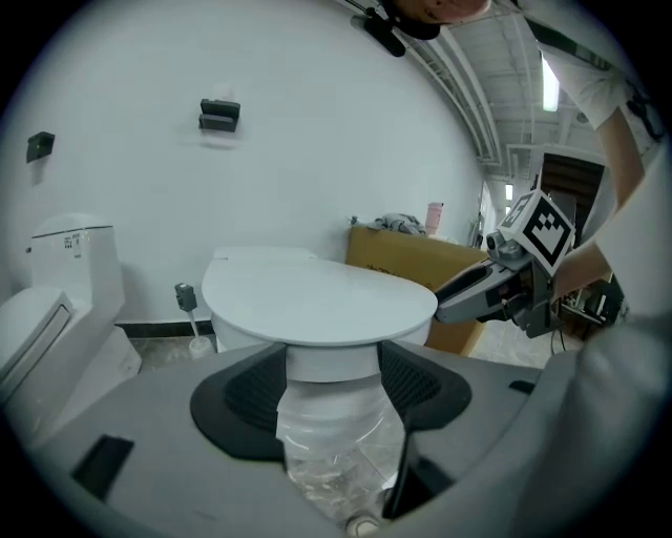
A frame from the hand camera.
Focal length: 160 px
<question>Next, the distance between pixel (434, 200) and pixel (460, 289).
[A] 288.9 cm [B] 460.5 cm [C] 181.2 cm [D] 113.7 cm</question>
<answer>C</answer>
<question>How far is pixel (434, 200) from where the picture was taken?
[A] 516.9 cm [B] 282.1 cm [C] 154.0 cm [D] 947.0 cm</question>
<answer>C</answer>
<question>Distance of pixel (310, 133) from the lens?
[A] 70.9 cm [B] 109.9 cm</question>
<answer>A</answer>
<question>Tell me which of pixel (460, 289) and pixel (411, 178) sits nearer to the lens.
[A] pixel (460, 289) [B] pixel (411, 178)</question>
<answer>A</answer>
<question>How far does pixel (439, 332) lie from the point of view of this shot?
[A] 133.7 cm [B] 55.7 cm [C] 36.0 cm [D] 86.3 cm</question>
<answer>B</answer>
<question>Report the depth value at pixel (386, 125).
[A] 93.3 cm [B] 172.6 cm</question>
<answer>A</answer>
